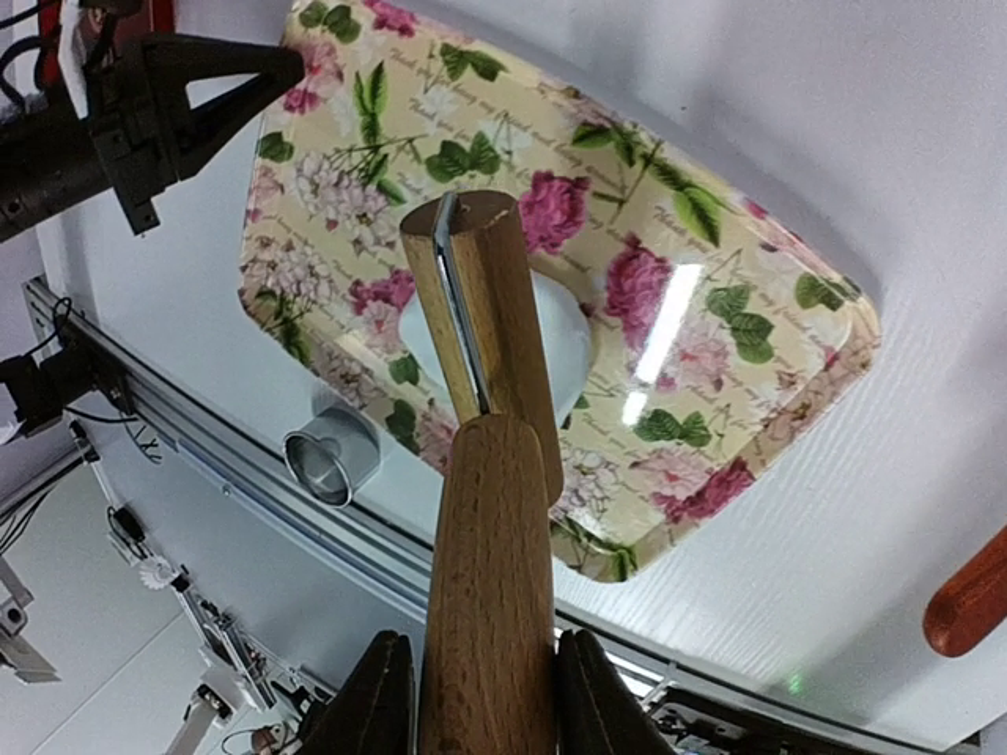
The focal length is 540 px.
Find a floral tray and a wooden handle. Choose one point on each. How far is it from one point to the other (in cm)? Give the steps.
Floral tray: pixel (406, 110), depth ≈ 22.5 cm
Wooden handle: pixel (488, 659), depth ≈ 8.1 cm
Offset in the image plane ≈ 17.3 cm
Depth offset = 22.5 − 8.1 = 14.4 cm
Total distance = √(offset in the image plane² + depth offset²) = √(17.3² + 14.4²) = 22.5 cm
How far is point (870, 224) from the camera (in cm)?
15.9
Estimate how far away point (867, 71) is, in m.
0.134
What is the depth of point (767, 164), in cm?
16.9
